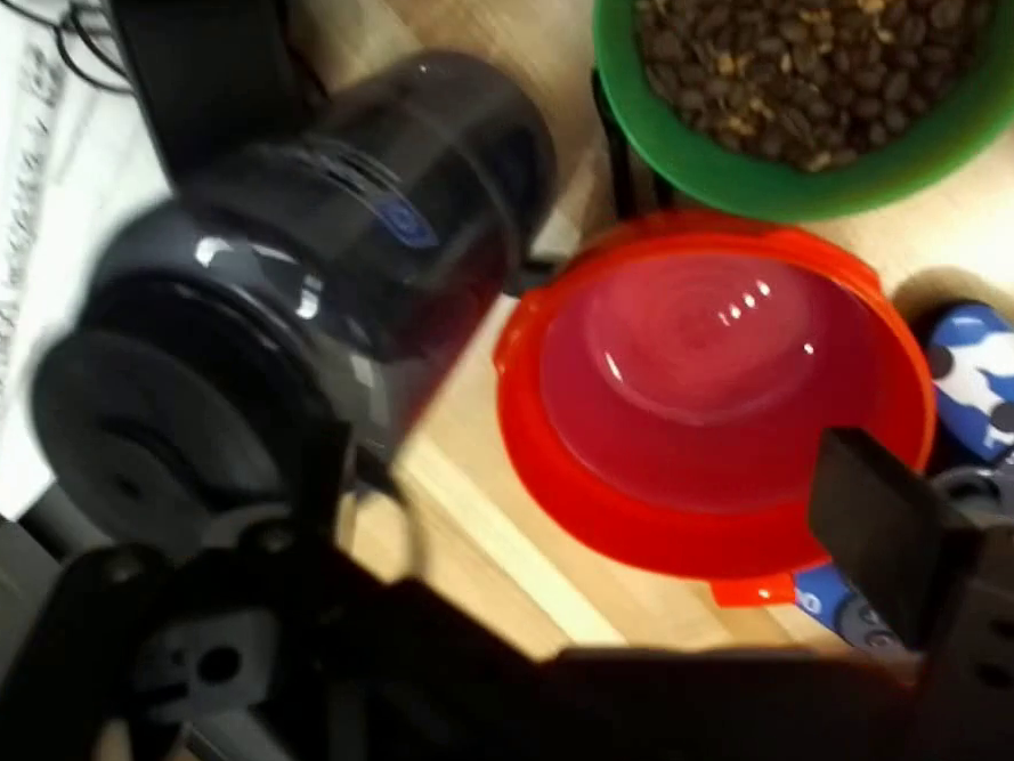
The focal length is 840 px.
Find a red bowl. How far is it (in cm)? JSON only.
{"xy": [704, 454], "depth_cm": 34.7}
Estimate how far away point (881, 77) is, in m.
0.254
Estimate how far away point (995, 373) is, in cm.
29.0
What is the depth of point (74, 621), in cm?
9.6
